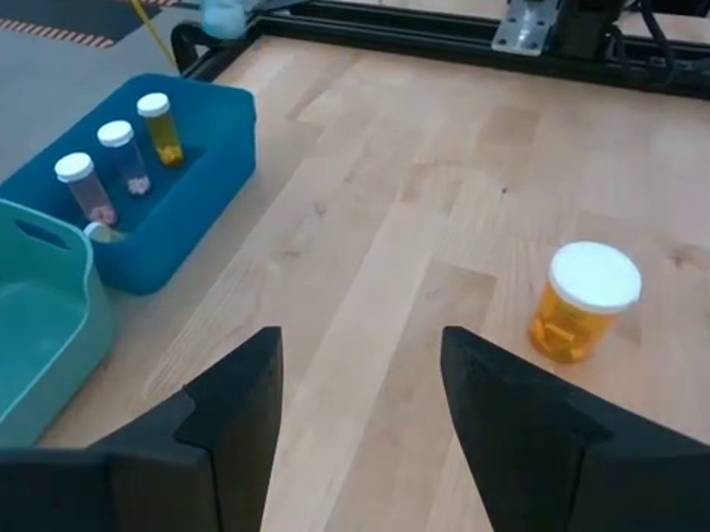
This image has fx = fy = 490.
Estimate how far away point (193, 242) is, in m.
0.38
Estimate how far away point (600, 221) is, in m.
0.37
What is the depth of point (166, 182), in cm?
43.5
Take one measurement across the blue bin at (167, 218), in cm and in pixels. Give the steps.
Real span ≈ 13.7 cm
Edge pixels: (87, 116), (215, 218)
Span in pixels = √((215 − 87)² + (218 − 116)²) = 164 px
